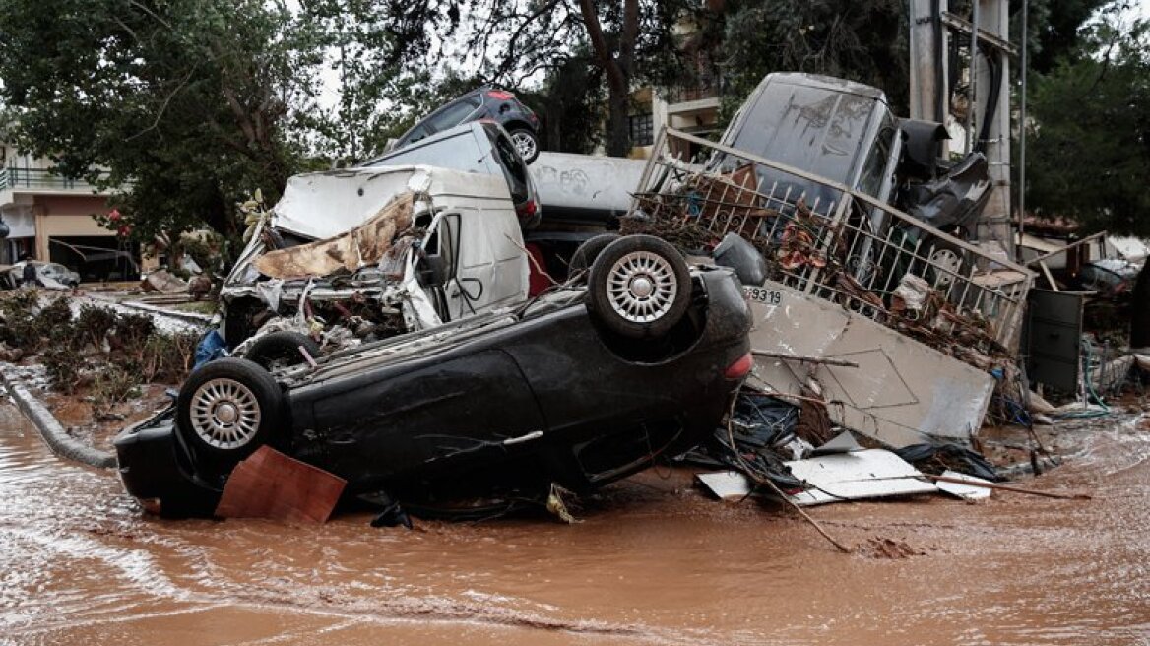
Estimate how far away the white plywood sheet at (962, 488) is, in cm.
679.9
